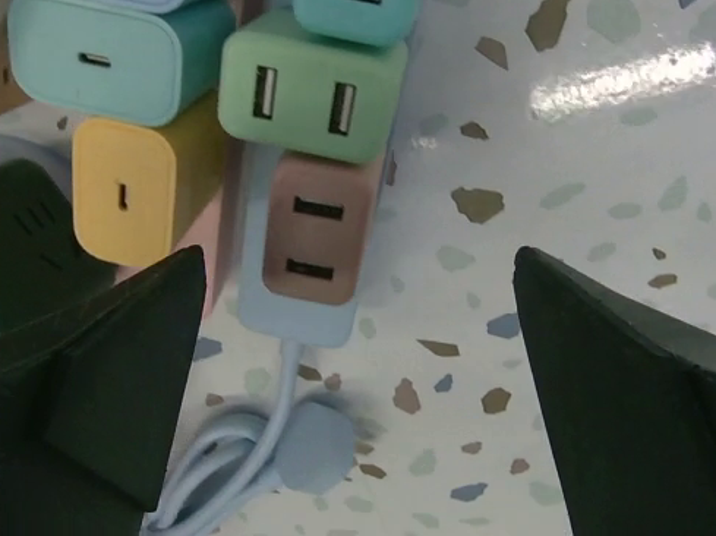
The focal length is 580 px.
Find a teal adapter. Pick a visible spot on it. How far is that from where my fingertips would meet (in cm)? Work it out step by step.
Where the fingertips would meet: at (359, 263), depth ≈ 14.9 cm
Teal adapter: at (129, 66), depth ≈ 13.5 cm
Ahead = object depth - fingertip depth = 13.5 - 14.9 = -1.4 cm
Right of the fingertips ≈ -5.4 cm
Down from the fingertips ≈ -4.8 cm
Total distance = √(ahead² + right² + down²) = √((-1.4)² + (-5.4)² + (-4.8)²) = 7.4 cm
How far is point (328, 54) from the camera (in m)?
0.126
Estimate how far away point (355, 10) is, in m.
0.121
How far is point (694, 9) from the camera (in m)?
0.179
